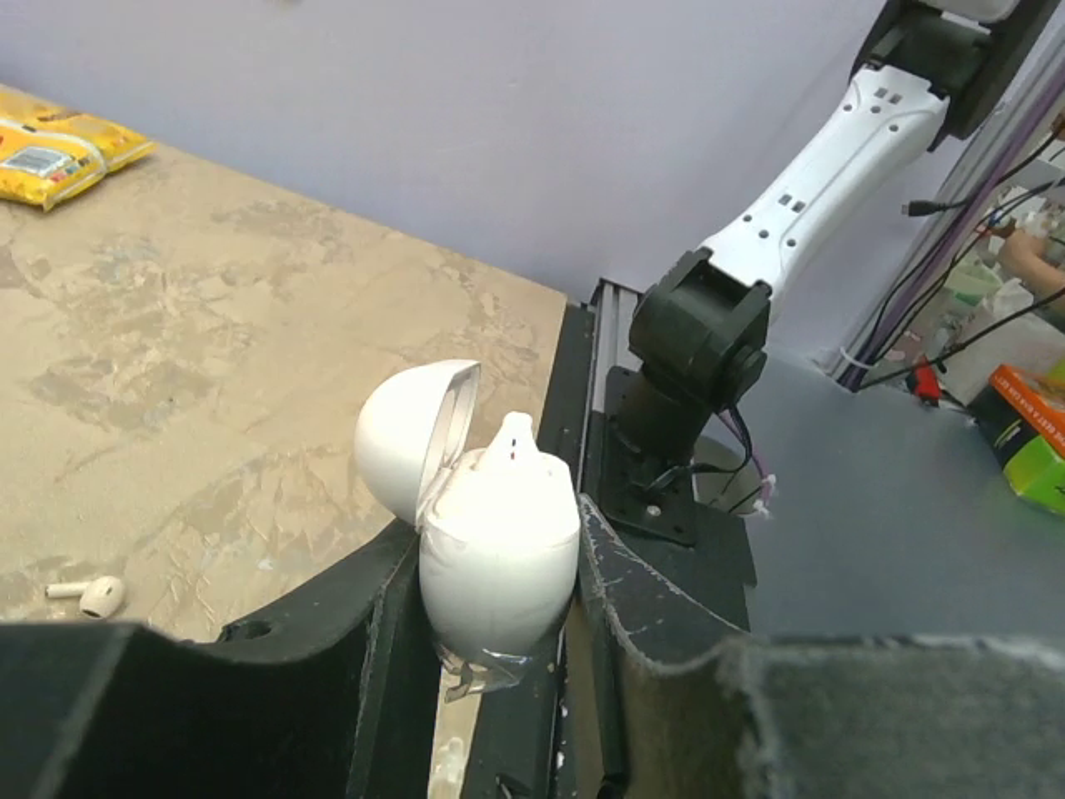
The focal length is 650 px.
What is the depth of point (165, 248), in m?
0.518
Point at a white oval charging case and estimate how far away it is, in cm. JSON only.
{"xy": [493, 515], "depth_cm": 10.7}
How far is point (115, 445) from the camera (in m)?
0.353
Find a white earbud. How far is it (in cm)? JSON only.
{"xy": [102, 595], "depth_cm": 27.5}
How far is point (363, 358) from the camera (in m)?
0.491
